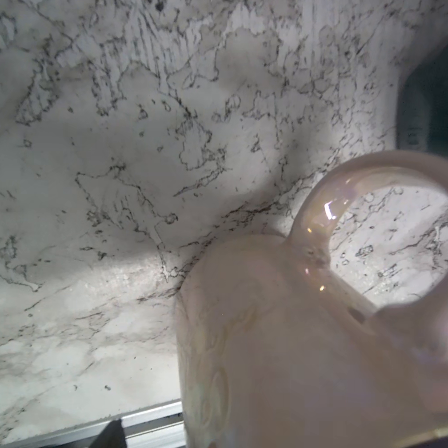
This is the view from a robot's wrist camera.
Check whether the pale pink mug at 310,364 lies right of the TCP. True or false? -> true
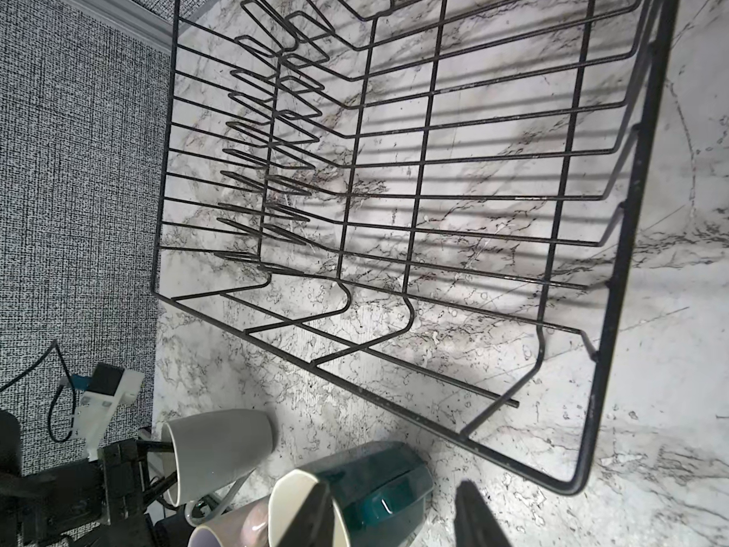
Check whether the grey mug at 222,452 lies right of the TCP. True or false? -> false
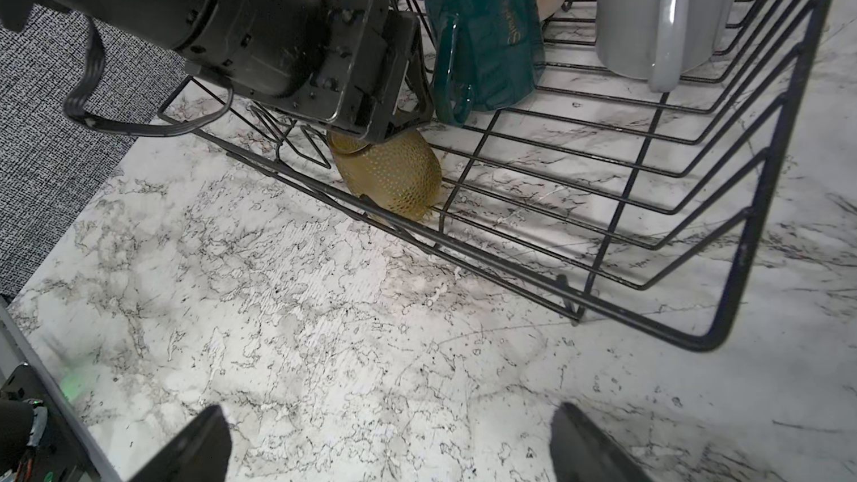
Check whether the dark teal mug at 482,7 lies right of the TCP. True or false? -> true
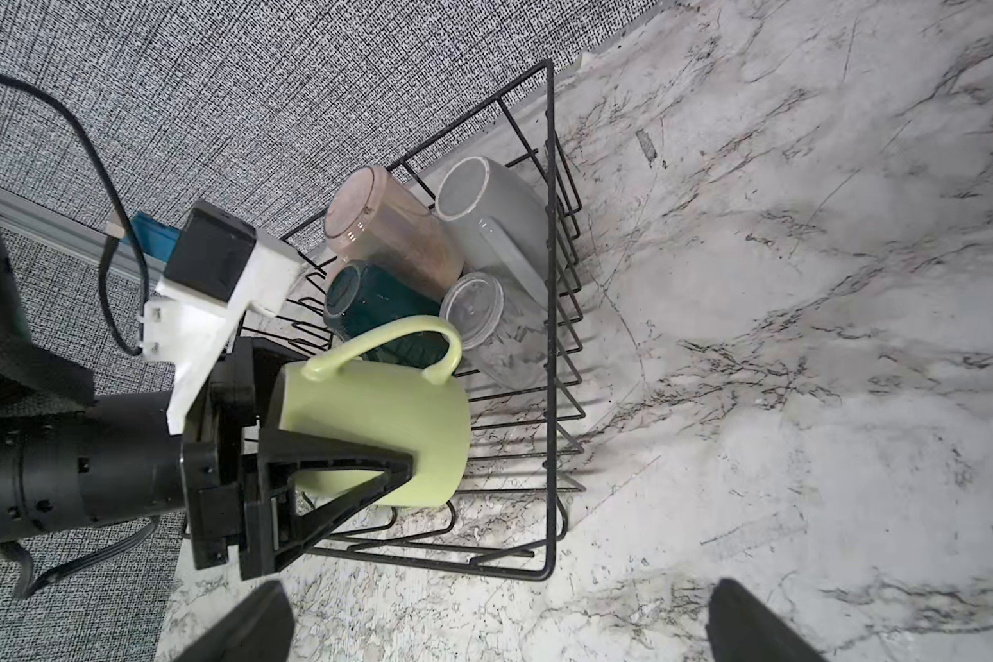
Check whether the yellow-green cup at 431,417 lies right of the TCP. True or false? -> false
